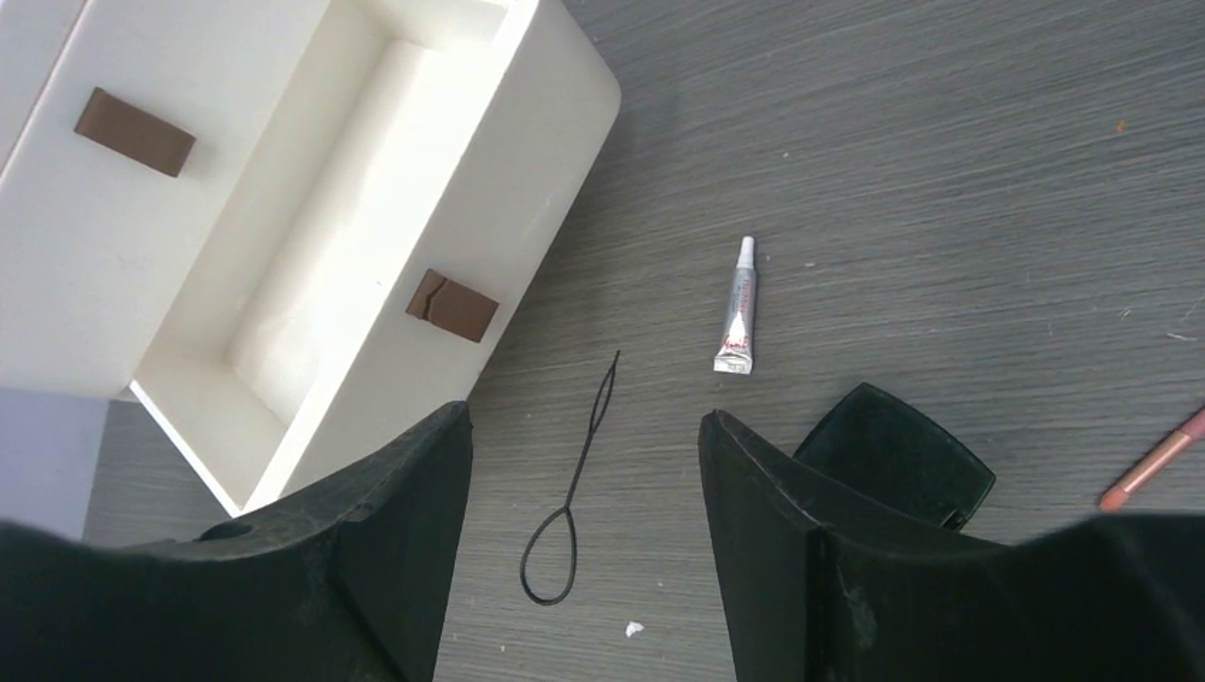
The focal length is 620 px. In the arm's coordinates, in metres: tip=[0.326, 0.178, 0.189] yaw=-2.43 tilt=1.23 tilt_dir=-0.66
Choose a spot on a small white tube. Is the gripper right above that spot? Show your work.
Small white tube: at (733, 358)
Going straight down, the gripper lands at: (766, 480)
Gap right in the image: about -0.010 m
Gap up in the image: about 0.060 m
Image right, in the arm's axes = (cos(yaw), sin(yaw)) = (cos(-2.43), sin(-2.43)) = (-0.757, -0.653)
Image up, in the arm's axes = (-sin(yaw), cos(yaw)) = (0.653, -0.757)
Move = gap right * image right + gap up * image up = -0.010 * (-0.757, -0.653) + 0.060 * (0.653, -0.757) = (0.047, -0.039) m
Target = tip + move = (0.326, 0.178) + (0.047, -0.039) = (0.373, 0.139) m
Distance to move = sqrt(0.047^2 + (-0.039)^2) = 0.061 m
Lined up (within 0.02 m)? 0.061 >= 0.02, so no
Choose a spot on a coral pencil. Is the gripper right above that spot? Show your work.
Coral pencil: at (1190, 432)
Going straight down, the gripper lands at: (766, 480)
Gap right in the image: about 0.157 m
Gap up in the image: about 0.009 m
Image right, in the arm's axes = (cos(yaw), sin(yaw)) = (cos(-2.43), sin(-2.43)) = (-0.757, -0.653)
Image up, in the arm's axes = (-sin(yaw), cos(yaw)) = (0.653, -0.757)
Move = gap right * image right + gap up * image up = 0.157 * (-0.757, -0.653) + 0.009 * (0.653, -0.757) = (-0.113, -0.109) m
Target = tip + move = (0.326, 0.178) + (-0.113, -0.109) = (0.213, 0.069) m
Distance to move = sqrt((-0.113)^2 + (-0.109)^2) = 0.157 m
Lined up (within 0.02 m)? 0.157 >= 0.02, so no
